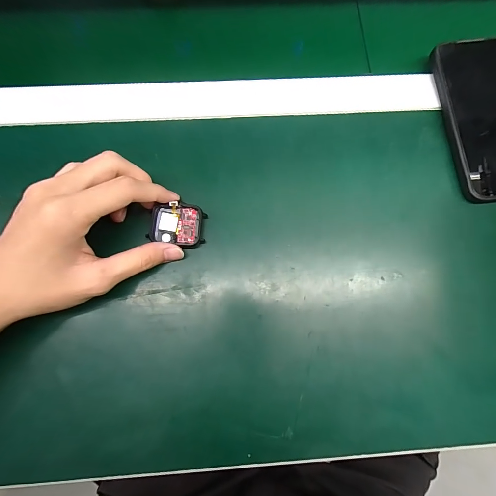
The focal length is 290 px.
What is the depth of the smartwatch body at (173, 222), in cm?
24.9
